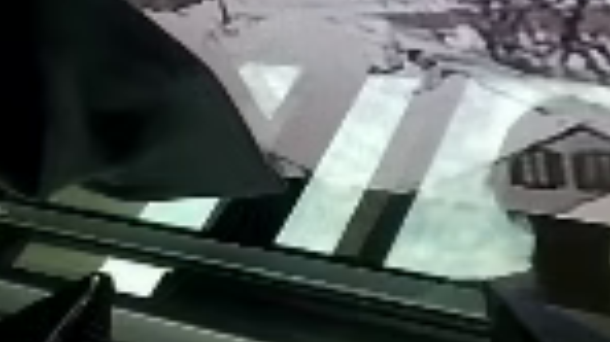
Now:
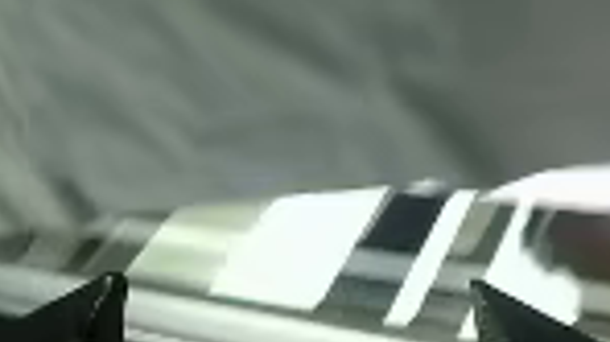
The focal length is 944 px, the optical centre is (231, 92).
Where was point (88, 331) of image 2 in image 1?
on the gripper
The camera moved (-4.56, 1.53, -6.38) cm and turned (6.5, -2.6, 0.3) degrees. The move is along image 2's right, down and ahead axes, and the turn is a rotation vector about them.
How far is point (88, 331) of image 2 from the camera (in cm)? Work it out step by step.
Same point in image 1: it moves with the camera, so can't triangulate
Depth by eye ≈ 16.8 cm
